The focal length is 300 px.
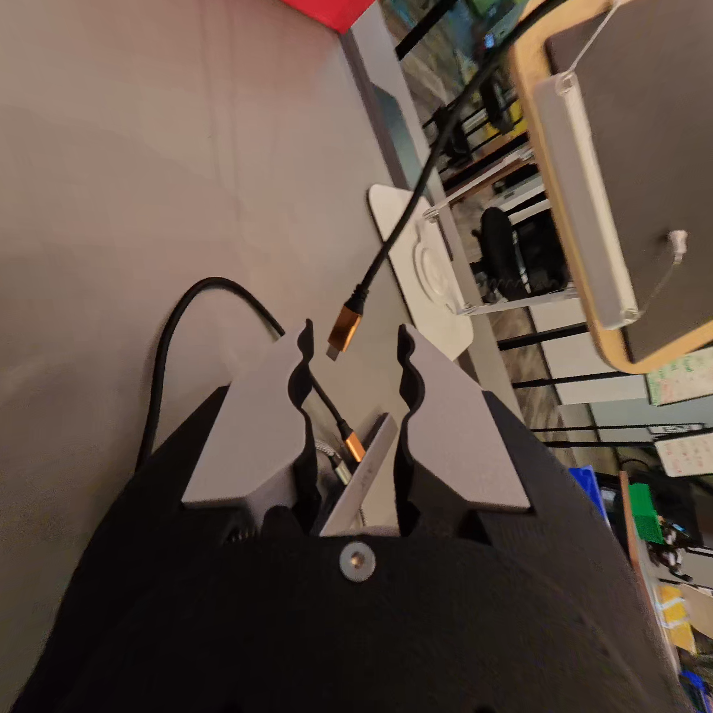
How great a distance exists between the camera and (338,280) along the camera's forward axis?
0.855 ft

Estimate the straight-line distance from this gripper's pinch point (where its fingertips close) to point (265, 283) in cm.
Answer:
8.8

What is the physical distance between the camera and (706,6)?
0.246 m

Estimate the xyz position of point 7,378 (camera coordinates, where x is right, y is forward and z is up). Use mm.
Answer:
(-129, 111, -8)

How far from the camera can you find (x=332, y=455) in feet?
0.646

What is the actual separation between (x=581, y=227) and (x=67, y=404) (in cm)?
35.9

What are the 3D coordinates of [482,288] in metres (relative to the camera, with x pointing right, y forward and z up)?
(1.182, 2.805, 0.636)

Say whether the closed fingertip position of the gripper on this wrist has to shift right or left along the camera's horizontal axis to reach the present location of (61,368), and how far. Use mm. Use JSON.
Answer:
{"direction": "left", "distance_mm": 121}

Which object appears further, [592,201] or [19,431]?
[592,201]

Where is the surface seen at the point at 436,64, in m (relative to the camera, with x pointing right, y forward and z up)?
(0.919, 3.434, 3.349)

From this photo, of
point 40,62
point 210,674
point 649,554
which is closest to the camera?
point 210,674

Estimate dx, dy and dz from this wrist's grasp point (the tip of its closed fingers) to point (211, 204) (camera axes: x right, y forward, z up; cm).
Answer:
(-9.1, 3.5, 8.1)

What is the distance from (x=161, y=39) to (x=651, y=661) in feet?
1.068

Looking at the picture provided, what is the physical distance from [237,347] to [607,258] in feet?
0.975

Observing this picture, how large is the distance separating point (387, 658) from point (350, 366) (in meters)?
0.211

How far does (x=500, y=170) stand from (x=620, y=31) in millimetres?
115

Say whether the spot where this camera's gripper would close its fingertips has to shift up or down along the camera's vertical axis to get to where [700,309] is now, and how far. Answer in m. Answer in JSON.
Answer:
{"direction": "up", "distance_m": 0.030}

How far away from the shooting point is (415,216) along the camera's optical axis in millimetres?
398

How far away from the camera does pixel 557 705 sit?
37 millimetres

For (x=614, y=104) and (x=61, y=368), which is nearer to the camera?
(x=61, y=368)

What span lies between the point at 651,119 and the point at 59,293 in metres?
0.431

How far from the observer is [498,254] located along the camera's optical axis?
1524 mm

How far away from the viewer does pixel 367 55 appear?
406mm

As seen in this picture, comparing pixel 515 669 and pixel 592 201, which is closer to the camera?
pixel 515 669

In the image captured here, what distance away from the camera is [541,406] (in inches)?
146.25

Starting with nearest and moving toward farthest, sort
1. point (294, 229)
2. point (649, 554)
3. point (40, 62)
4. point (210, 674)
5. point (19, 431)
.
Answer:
point (210, 674), point (19, 431), point (40, 62), point (294, 229), point (649, 554)

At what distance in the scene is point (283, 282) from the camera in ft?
0.709
